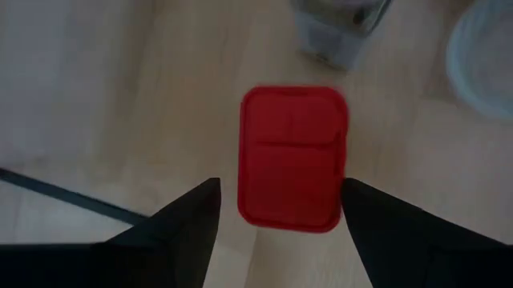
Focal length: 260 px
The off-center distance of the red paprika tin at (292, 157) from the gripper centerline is 0.2 in right.
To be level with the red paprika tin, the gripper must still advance 0.3 in.
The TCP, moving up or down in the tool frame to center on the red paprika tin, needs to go 0.5 in up.
